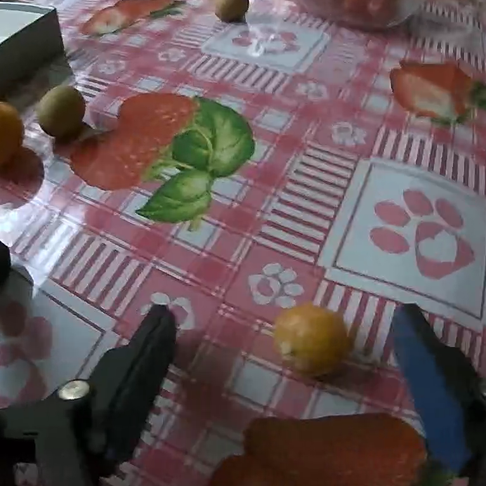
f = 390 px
### Which sideways nudge to the yellowish fruit seen at column 61, row 109 is the risky one with the yellow fruit seen at column 311, row 338 nearby, left or right from the camera's view?
right

### If this image loads line by line from the top down, which of the yellow fruit seen at column 311, row 338 or the yellowish fruit seen at column 61, row 109 appears on screen first?
the yellowish fruit

### If you trim the photo inward from its right edge, which gets cut off first, the yellow fruit seen at column 311, row 338 or the yellowish fruit seen at column 61, row 109?
the yellow fruit

